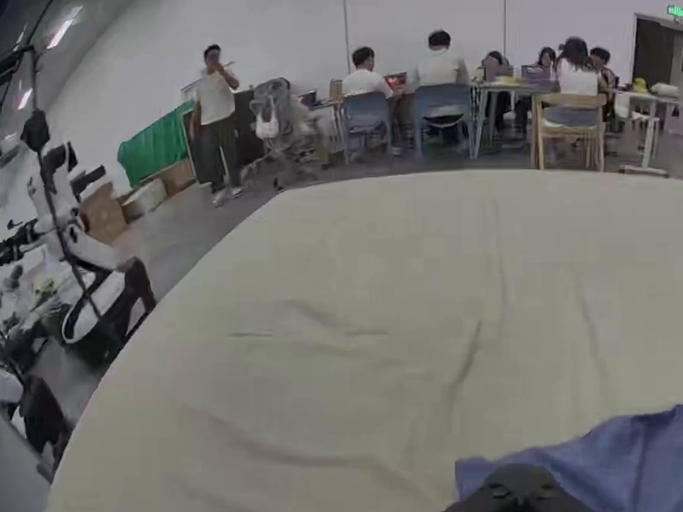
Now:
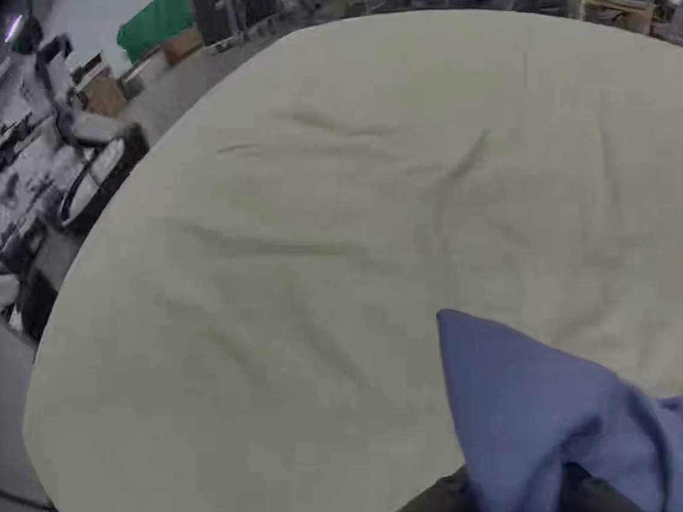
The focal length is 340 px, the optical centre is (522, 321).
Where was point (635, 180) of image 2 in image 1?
[619, 353]
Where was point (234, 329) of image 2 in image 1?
out of view
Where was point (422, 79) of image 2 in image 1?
[409, 266]
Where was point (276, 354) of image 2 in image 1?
out of view
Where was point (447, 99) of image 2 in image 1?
[435, 289]
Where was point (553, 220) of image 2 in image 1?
[551, 415]
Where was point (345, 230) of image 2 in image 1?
[362, 443]
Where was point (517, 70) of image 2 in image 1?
[495, 245]
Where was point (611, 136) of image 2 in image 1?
[591, 308]
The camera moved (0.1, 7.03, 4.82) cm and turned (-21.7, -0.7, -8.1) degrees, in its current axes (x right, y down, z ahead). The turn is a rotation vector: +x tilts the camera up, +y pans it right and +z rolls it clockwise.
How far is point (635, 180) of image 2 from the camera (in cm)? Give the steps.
Match in image 1: (619, 353)
Lens distortion: too large to triangulate
Estimated depth ≈ 39.1 cm
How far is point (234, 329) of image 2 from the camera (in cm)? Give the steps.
Match in image 1: out of view, so can't triangulate
Estimated depth ≈ 25.3 cm
